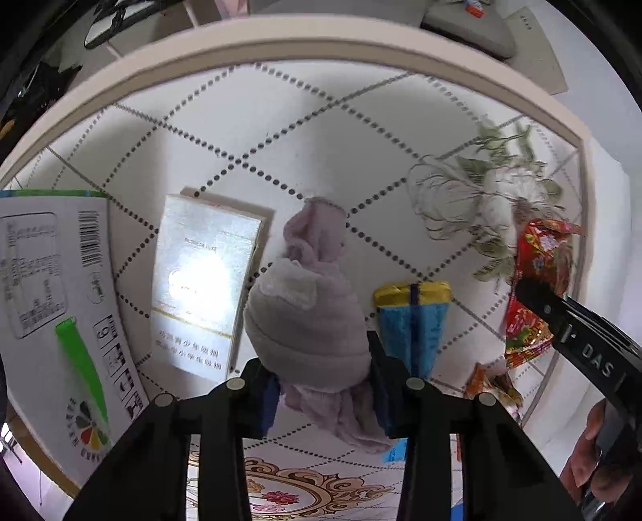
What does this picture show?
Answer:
A black gripper is positioned around a bundled, pale lilac piece of fabric on a patterned round-edged table with several small packaged items nearby.
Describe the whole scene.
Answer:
A white table surface with a dotted diamond pattern and a curved beige rim holds a bundled pale lilac fabric item, a shiny silver box, a blue and yellow packet and some red wrappers. A white package with a green stripe lies at the left, and two black gripper fingers reach in from the bottom. Part of a person's hand is visible at the lower right.
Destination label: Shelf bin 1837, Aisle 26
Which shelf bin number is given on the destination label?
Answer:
The label gives shelf bin 1837.
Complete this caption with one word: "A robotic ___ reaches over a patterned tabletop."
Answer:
Gripper
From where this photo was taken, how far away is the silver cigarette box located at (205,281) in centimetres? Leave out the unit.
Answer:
11.7
